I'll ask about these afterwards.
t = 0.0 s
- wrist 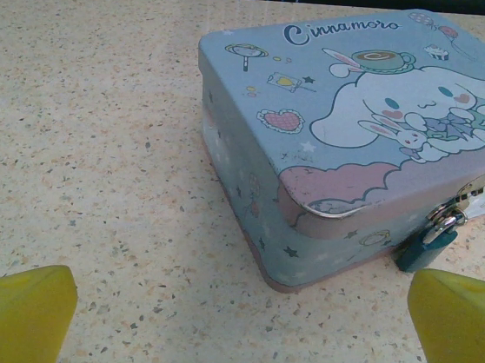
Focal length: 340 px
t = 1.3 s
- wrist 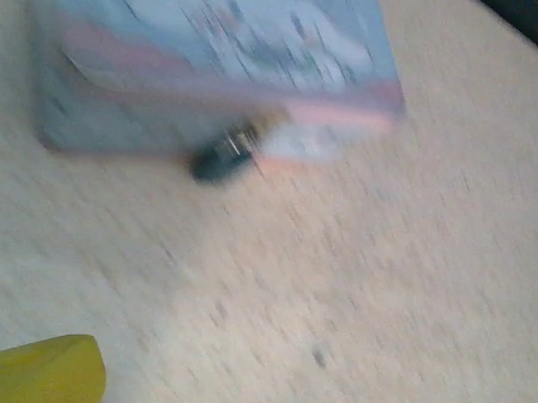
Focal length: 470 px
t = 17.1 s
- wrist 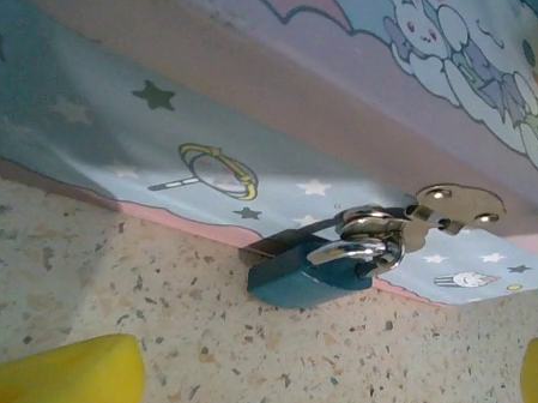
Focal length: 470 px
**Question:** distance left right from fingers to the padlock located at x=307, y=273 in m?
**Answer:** Left 0.006m.

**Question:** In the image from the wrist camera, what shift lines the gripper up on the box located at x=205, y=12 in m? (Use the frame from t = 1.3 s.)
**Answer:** Left 0.054m and up 0.050m.

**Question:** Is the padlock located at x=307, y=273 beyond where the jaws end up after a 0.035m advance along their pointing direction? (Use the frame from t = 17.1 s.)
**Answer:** No.

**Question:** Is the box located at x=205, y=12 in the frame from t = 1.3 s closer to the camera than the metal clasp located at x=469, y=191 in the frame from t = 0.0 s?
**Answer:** No.

